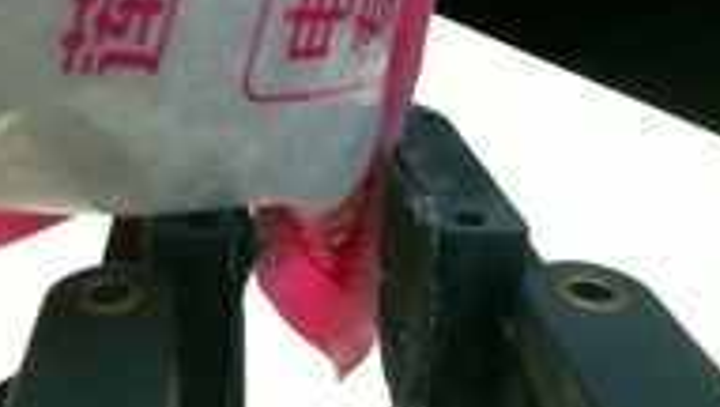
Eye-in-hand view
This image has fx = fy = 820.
- The surface at (586,148) vs the surface at (280,96): is the first one nearer the camera?
a) No
b) Yes
- a
- Determine whether the surface at (412,378) is positioned at a distance of less than 0.064 metres from the camera.
a) No
b) Yes
- a
- How far would I have to move to get from the surface at (412,378) to the surface at (58,318) in a straight line?
a) 0.080 metres
b) 0.054 metres
c) 0.036 metres
d) 0.119 metres
- c
- distance from camera to the surface at (601,359)?
a) 0.386 metres
b) 0.122 metres
c) 0.068 metres
d) 0.217 metres
- c
- What distance is the surface at (58,318) from the camera at?
a) 0.137 metres
b) 0.280 metres
c) 0.067 metres
d) 0.033 metres
- c
- please estimate depth for the surface at (420,250)
a) 0.053 metres
b) 0.082 metres
- b
- How far away does the surface at (310,111) sit from the point where this was shot?
a) 0.078 metres
b) 0.146 metres
- a
